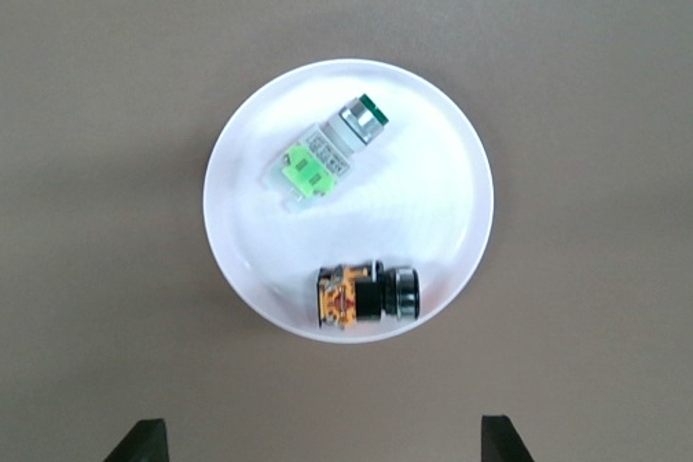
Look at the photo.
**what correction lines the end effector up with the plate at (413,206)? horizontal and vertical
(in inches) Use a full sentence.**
To aim the arm at the plate, jog it 1.9 in right and 2.1 in up.

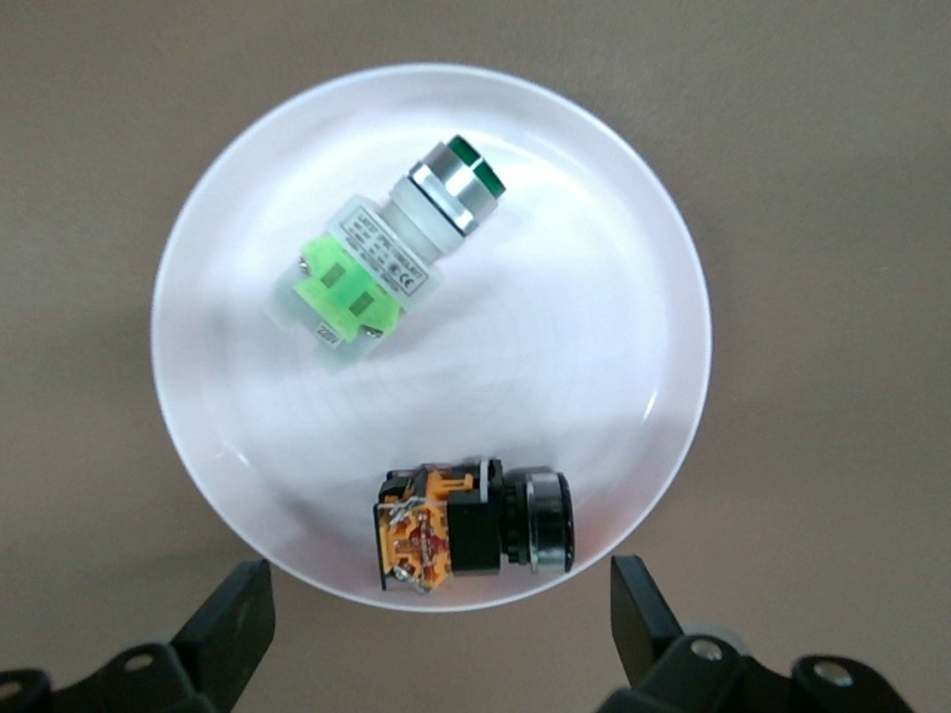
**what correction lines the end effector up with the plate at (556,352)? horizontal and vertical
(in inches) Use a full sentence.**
To aim the arm at the plate, jog it 1.6 in right and 2.2 in up.

